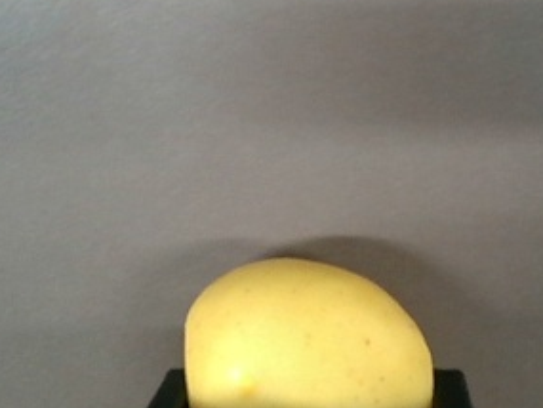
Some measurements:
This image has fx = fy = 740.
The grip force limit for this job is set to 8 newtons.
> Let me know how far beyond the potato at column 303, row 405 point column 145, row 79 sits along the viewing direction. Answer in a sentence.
The extra depth of point column 145, row 79 over the potato at column 303, row 405 is 26 millimetres.
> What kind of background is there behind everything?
A plain greyish surface
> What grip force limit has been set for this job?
8 newtons
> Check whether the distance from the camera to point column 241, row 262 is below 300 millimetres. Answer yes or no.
Yes
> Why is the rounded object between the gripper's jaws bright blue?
It isn't blue; the rounded object is yellow.
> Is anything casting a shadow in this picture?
Yes, there's a shadow.
